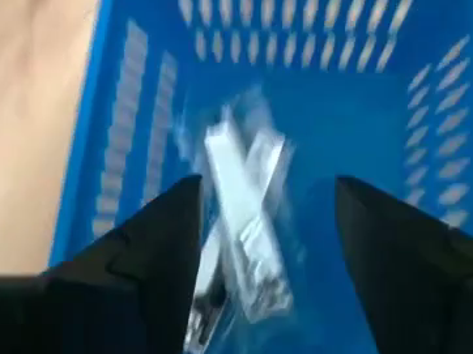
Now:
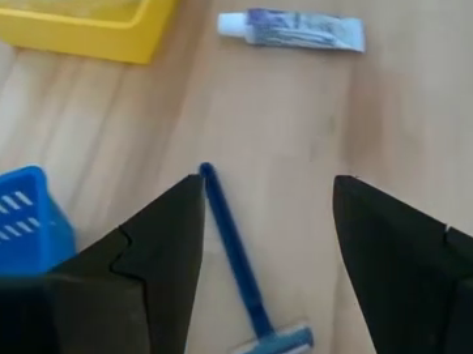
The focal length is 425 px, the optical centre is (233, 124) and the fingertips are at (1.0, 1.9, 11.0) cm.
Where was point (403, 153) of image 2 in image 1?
out of view
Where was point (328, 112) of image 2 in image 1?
out of view
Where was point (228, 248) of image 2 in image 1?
out of view
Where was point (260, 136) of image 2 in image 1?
out of view
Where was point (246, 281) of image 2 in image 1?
out of view
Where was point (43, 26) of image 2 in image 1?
out of view
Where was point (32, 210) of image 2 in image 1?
[385, 36]
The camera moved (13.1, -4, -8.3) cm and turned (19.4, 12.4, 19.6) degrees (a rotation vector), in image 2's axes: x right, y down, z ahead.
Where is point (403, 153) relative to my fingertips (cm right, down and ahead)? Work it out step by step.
Same point in image 1: out of view, so can't triangulate
Depth ≈ 25.4 cm
Right of the camera = (x − centre x) × depth / focal length = (403 − 233) × 25.4 / 425 = 10.2 cm
Down from the camera = (y − centre y) × depth / focal length = (153 − 124) × 25.4 / 425 = 1.7 cm
From the fingertips = (right, down, depth) − fingertips = (10.2, 1.7, 25.4) − (1.0, 1.9, 11.0) = (9.2, -0.2, 14.4) cm
Between the fingers? no
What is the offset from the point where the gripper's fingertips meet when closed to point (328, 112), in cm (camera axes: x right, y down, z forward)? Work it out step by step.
Same point in image 1: out of view, so can't triangulate
Depth ≈ 27.3 cm
Right of the camera = (x − centre x) × depth / focal length = (328 − 233) × 27.3 / 425 = 6.1 cm
Down from the camera = (y − centre y) × depth / focal length = (112 − 124) × 27.3 / 425 = -0.8 cm
From the fingertips = (right, down, depth) − fingertips = (6.1, -0.8, 27.3) − (1.0, 1.9, 11.0) = (5.1, -2.7, 16.3) cm
Between the fingers? no
